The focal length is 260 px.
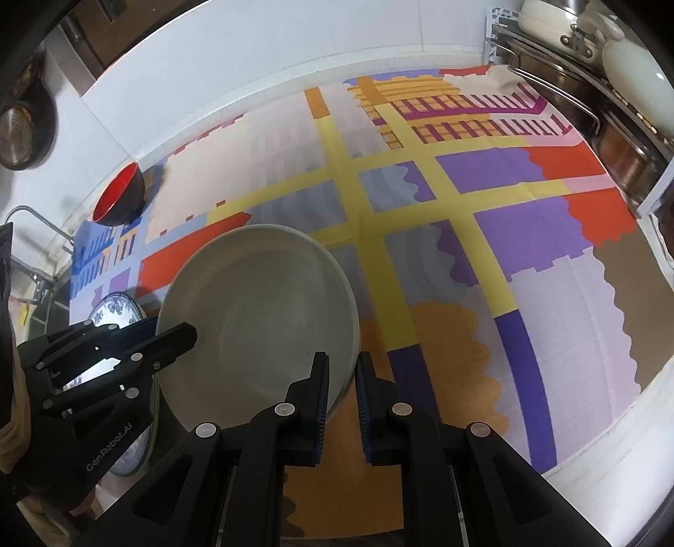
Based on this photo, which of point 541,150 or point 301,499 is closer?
point 301,499

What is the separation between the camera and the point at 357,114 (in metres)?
0.291

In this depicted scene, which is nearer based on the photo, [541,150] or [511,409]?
[511,409]

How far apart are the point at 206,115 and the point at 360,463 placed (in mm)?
511

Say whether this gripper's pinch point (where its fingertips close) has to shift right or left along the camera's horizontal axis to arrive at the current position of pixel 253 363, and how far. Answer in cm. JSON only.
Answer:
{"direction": "left", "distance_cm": 5.9}

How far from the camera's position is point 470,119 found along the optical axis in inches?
10.10

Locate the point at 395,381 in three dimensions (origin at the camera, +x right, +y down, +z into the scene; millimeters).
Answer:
(38, 63, 168)

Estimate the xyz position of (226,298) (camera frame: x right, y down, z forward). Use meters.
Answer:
(-0.078, 0.006, 0.164)

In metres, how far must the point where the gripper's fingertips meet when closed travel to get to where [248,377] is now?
0.073

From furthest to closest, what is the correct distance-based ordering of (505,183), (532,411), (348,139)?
(348,139) → (505,183) → (532,411)

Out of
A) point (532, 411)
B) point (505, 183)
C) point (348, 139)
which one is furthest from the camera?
point (348, 139)

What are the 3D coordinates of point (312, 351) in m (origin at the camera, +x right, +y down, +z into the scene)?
(-0.018, 0.039, 0.158)

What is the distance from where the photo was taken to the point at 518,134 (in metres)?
0.236

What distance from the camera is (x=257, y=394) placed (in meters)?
0.153

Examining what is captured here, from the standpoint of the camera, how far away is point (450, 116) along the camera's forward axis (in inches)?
10.36

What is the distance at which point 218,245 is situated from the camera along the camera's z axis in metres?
0.148

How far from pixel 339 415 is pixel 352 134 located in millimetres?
296

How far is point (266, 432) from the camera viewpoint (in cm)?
6.5

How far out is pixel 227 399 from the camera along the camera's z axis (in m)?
0.145

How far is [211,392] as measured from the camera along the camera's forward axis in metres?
0.142

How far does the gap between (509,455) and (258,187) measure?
1.006 ft

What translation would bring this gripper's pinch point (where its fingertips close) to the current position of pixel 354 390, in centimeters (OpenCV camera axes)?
(0.8, 3.3, 4.1)

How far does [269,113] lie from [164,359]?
0.376 metres

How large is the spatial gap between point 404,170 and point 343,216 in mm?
83

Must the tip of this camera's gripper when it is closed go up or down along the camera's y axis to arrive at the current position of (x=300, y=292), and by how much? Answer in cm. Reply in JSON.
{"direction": "up", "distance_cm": 3.5}

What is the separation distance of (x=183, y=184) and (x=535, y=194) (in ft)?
1.488
